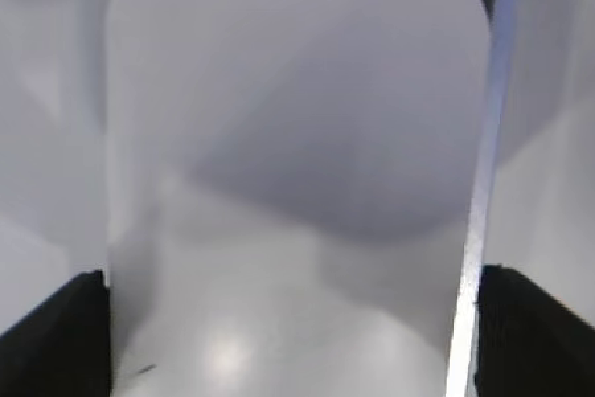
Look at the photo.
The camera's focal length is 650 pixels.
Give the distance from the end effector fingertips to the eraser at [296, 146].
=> 3 cm
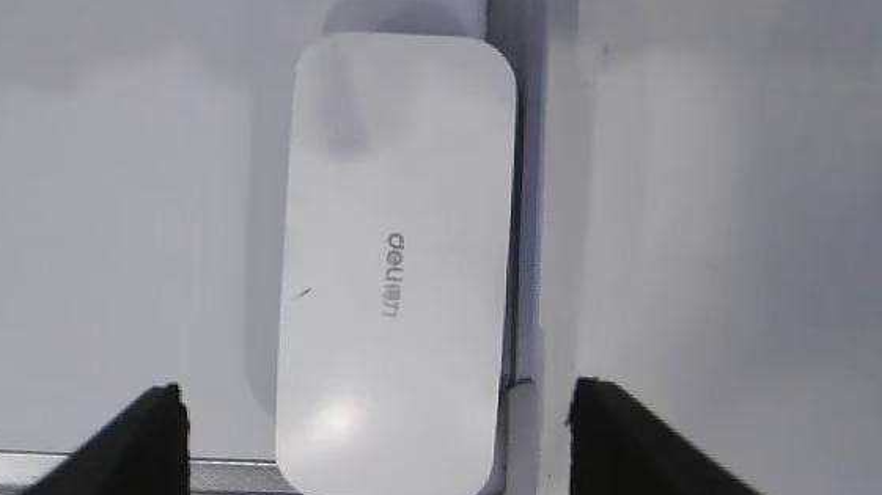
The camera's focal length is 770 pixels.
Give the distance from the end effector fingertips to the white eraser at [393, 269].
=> 9 cm
